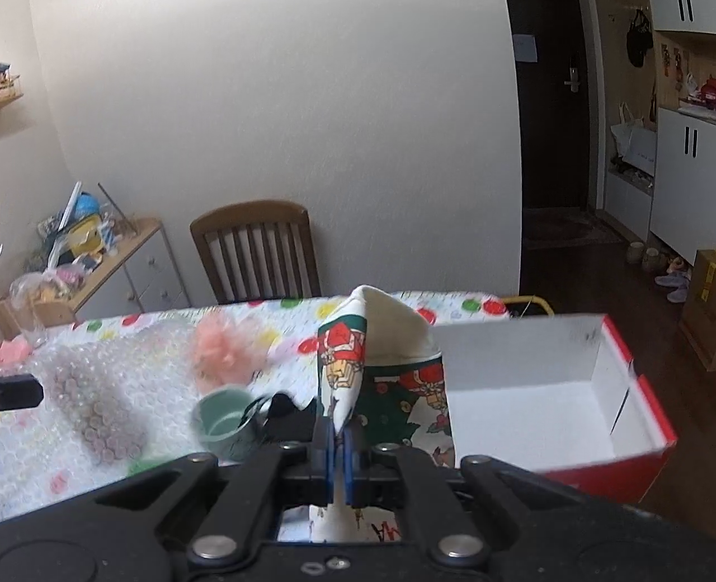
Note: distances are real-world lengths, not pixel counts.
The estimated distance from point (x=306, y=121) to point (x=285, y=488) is 1.25 m.
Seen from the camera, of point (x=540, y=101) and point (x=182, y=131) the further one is point (x=540, y=101).
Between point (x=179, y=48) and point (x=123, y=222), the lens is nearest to point (x=179, y=48).
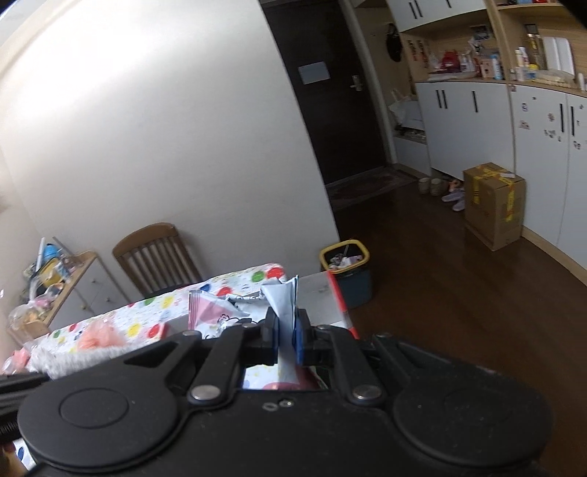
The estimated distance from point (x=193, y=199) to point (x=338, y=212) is 1.38 m.
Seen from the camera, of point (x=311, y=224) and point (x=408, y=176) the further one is point (x=408, y=176).
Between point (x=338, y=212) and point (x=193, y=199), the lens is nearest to point (x=193, y=199).
